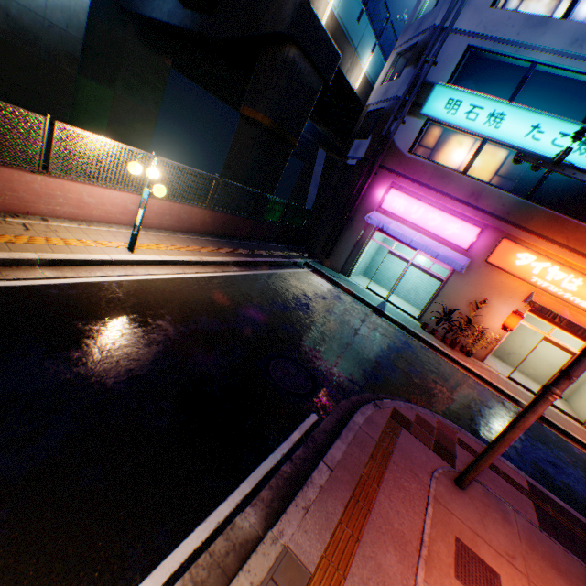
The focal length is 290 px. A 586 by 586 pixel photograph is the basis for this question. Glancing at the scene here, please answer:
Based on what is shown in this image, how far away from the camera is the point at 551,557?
4.93 meters

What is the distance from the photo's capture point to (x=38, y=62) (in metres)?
13.3

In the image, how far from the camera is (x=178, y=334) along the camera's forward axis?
5922 mm

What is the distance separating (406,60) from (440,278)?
1188cm

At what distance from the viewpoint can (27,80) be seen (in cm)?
1334

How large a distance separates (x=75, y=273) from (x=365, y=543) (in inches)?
275

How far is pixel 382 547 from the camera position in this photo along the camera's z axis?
375 cm

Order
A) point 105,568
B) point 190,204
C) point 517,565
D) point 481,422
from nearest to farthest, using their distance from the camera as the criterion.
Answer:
point 105,568, point 517,565, point 481,422, point 190,204

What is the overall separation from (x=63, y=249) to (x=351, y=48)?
17031mm

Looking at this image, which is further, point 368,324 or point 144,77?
point 144,77

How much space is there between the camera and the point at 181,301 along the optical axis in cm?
704

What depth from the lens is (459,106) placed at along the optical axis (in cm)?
1280

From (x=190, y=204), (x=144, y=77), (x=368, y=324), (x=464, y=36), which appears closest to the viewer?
(x=190, y=204)

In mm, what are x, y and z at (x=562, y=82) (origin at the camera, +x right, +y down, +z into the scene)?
(10720, -8354, 11648)

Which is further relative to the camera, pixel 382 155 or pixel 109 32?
pixel 109 32

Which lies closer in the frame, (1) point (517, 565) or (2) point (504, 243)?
(1) point (517, 565)

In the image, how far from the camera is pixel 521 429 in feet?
15.9

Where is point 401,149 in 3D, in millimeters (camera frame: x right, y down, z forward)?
(5254, -6939, 14188)

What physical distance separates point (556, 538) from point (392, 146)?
1475cm

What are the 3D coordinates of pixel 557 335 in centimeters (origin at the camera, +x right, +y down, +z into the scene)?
(1307, 211, 1449)

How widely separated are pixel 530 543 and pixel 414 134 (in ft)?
48.7

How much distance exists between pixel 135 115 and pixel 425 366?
22.7 metres

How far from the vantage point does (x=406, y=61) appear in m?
15.8
